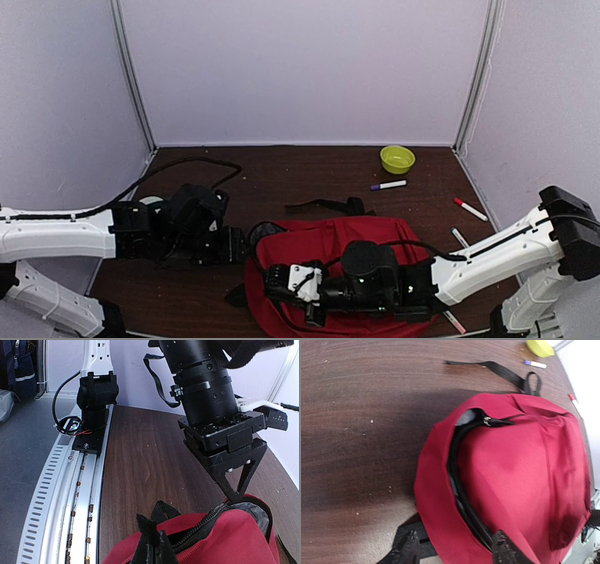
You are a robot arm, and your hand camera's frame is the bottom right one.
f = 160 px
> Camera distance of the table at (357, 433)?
About 18.4 centimeters
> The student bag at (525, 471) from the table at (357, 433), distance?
About 21.7 centimeters
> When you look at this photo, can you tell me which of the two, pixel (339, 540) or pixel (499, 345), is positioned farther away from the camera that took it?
Pixel (499, 345)
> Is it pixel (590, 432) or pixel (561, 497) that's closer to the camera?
Pixel (561, 497)
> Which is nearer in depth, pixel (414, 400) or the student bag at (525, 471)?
The student bag at (525, 471)
